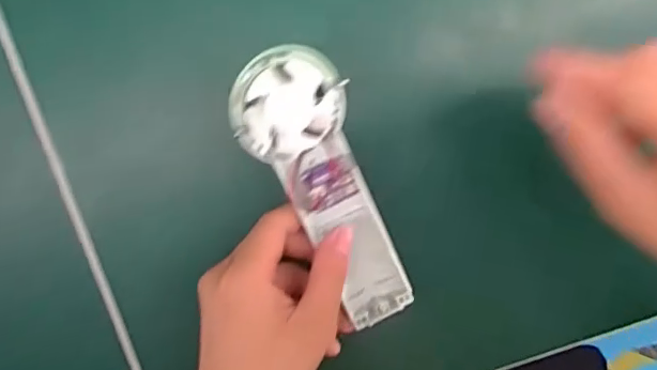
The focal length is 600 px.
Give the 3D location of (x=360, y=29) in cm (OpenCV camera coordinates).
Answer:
(2.9, -14.4, 55.0)

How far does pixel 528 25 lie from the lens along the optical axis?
0.56m

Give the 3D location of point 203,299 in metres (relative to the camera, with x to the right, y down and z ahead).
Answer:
(-0.068, 0.063, 0.326)

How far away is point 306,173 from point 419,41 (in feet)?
0.90

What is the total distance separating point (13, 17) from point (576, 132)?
0.31m

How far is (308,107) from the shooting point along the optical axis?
1.061 ft

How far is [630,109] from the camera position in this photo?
26.5 cm

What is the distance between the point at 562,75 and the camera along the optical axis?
273 millimetres

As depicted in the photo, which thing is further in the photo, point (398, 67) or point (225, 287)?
point (398, 67)

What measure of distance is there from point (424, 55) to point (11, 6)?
0.36 metres

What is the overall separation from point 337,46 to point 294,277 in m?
0.26

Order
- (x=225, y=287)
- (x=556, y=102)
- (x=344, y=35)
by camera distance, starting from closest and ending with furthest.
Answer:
(x=556, y=102) → (x=225, y=287) → (x=344, y=35)

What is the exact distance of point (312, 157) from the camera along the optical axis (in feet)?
1.16

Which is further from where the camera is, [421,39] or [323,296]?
[421,39]

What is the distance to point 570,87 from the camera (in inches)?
10.74

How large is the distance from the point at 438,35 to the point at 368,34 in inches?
2.67

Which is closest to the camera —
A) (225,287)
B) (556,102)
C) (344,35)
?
(556,102)

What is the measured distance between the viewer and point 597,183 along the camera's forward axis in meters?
0.28

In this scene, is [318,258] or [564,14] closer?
[318,258]

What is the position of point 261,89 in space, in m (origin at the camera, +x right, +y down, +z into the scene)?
(-0.036, -0.052, 0.322)

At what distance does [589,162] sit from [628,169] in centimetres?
1.7

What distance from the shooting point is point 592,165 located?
0.28 metres

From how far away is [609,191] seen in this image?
10.80 inches
